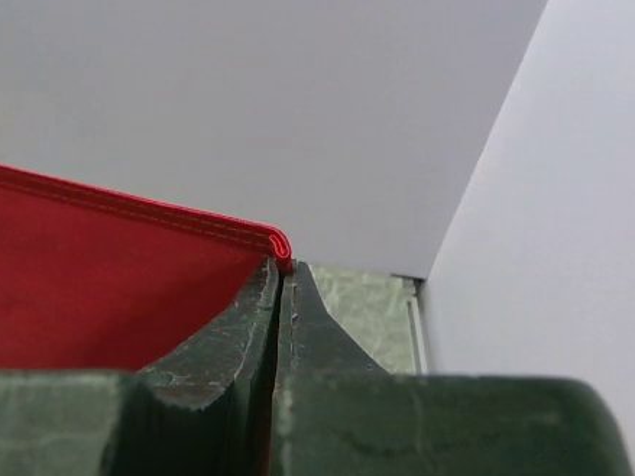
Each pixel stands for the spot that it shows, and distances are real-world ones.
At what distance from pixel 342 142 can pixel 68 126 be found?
1.336ft

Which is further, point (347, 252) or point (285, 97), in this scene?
point (347, 252)

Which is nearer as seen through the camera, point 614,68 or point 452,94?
point 614,68

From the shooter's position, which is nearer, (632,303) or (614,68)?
(632,303)

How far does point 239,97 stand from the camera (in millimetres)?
790

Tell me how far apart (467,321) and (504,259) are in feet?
0.418

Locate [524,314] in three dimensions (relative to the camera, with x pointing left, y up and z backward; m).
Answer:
(-0.231, -0.085, -0.648)

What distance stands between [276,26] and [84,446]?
0.746 metres

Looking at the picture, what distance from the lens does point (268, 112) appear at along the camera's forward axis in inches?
31.63

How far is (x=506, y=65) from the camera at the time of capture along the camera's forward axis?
0.744 meters

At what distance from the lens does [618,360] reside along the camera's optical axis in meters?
0.480

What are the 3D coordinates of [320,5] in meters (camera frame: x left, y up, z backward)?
(-0.003, 0.293, -0.699)

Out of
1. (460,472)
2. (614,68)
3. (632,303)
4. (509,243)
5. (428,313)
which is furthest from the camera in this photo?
(428,313)

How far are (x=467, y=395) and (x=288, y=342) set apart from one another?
0.060m

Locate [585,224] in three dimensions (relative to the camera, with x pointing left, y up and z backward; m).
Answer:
(-0.256, 0.013, -0.550)

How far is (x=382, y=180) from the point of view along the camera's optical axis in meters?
0.877

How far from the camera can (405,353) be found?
884mm

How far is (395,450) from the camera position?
0.032m

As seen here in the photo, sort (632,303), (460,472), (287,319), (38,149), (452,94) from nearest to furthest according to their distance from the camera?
(460,472)
(287,319)
(632,303)
(452,94)
(38,149)

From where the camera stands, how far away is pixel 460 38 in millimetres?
722

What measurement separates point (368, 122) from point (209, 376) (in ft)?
2.497

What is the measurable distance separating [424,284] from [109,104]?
59.9 cm

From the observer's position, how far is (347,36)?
72.6 cm
